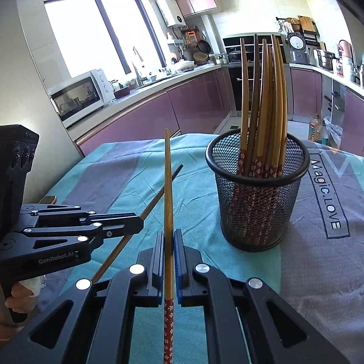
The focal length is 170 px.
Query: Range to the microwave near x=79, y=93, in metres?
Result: 0.720
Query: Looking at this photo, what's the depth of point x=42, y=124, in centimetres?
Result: 39.2
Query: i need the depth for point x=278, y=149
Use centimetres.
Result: 13.4
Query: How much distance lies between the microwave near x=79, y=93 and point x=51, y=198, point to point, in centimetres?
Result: 68.6
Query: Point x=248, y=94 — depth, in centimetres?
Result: 14.9
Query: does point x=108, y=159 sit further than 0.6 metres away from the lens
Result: no
